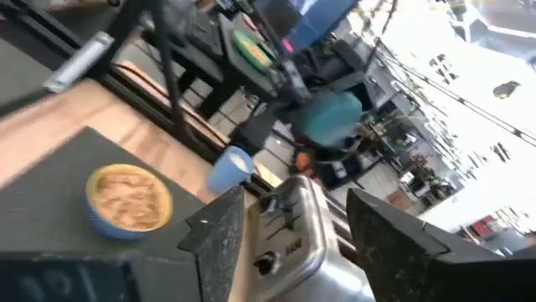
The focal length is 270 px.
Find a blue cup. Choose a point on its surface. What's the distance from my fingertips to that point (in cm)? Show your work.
Where the fingertips would meet: at (297, 199), depth: about 10.9 cm
Blue cup: at (228, 169), depth: about 61.4 cm
Ahead = object depth - fingertip depth = 61.4 - 10.9 = 50.5 cm
Right of the fingertips: about -10.9 cm
Down from the fingertips: about 1.8 cm
Total distance = sqrt(ahead^2 + right^2 + down^2) = sqrt(50.5^2 + (-10.9)^2 + 1.8^2) = 51.7 cm
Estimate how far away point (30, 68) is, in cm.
50.1
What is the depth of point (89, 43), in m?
0.536
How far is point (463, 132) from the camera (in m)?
3.811
